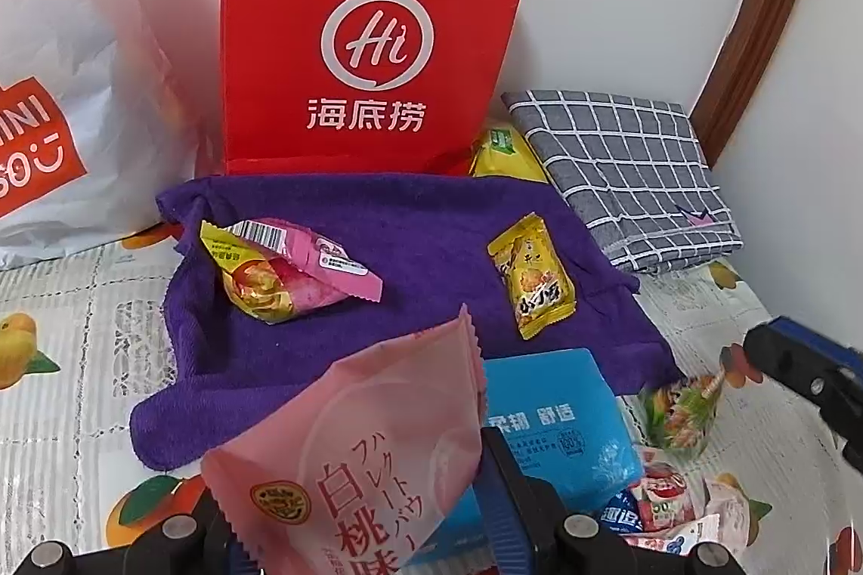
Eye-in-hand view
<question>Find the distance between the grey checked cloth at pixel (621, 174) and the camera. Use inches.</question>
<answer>Around 18.1 inches</answer>
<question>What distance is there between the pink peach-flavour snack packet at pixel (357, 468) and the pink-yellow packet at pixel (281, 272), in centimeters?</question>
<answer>Around 19.7 centimeters</answer>
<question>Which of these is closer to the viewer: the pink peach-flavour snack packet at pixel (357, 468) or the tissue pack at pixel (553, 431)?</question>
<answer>The pink peach-flavour snack packet</answer>
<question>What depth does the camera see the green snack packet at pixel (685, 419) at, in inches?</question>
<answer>Around 10.4 inches</answer>
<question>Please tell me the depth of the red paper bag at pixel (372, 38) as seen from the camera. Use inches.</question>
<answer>Around 11.5 inches</answer>
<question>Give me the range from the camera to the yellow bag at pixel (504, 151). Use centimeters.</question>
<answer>Around 43.3 centimeters</answer>
